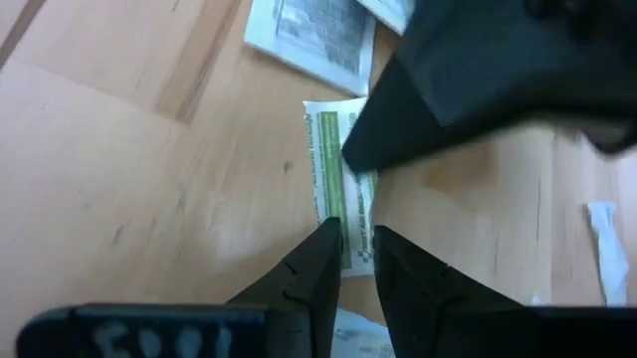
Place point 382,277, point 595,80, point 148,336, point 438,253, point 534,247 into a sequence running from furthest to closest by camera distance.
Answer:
point 534,247, point 438,253, point 382,277, point 595,80, point 148,336

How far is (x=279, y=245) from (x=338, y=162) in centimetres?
3.4

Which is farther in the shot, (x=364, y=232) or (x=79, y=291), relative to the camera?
(x=364, y=232)

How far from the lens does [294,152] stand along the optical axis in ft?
0.328

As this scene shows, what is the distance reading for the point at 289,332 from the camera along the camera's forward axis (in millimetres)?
49

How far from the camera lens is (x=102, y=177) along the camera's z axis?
0.077m

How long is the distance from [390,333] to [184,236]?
0.061m

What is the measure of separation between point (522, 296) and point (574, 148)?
0.300ft

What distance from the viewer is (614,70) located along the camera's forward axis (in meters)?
0.067

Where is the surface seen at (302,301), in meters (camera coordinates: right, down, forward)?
(-0.004, 0.022, 0.060)

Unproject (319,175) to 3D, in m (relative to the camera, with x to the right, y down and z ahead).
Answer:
(0.000, -0.002, 0.102)

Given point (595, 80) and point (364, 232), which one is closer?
point (595, 80)

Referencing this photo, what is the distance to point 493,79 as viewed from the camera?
74 millimetres

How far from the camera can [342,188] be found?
10.5cm

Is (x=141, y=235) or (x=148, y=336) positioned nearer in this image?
(x=148, y=336)

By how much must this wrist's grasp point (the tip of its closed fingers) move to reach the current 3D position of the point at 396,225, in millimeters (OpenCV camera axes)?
(16, -4, 3)

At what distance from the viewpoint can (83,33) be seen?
0.080m

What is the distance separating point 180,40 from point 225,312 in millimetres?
82

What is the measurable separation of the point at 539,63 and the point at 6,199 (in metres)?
0.118

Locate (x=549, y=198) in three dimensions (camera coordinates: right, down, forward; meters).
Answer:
(0.111, 0.008, 0.156)

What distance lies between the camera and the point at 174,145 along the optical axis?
85mm

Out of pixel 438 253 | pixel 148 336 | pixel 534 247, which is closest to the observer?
pixel 148 336

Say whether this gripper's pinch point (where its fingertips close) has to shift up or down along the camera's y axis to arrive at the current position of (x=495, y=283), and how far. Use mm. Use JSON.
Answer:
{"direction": "down", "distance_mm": 23}

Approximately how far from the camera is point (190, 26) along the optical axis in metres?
0.092

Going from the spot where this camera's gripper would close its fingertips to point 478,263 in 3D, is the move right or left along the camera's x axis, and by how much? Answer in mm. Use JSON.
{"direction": "right", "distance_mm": 52}

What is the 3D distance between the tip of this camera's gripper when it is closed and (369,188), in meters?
0.018
